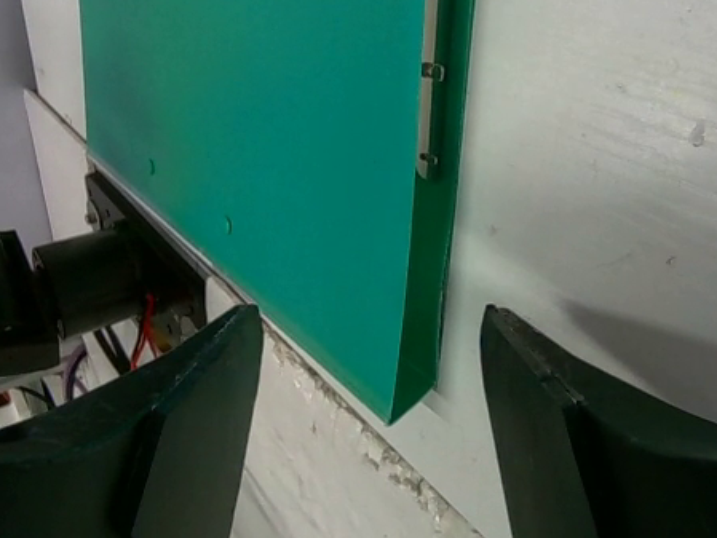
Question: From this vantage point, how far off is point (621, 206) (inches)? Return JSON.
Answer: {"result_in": 5.3}

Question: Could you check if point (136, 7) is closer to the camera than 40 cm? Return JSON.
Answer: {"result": true}

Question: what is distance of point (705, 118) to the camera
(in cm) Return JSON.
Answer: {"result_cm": 11.5}

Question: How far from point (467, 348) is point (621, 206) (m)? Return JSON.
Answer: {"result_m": 0.071}

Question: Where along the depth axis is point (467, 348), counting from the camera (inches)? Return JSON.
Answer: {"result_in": 7.5}

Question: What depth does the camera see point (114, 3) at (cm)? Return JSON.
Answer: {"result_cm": 33.5}

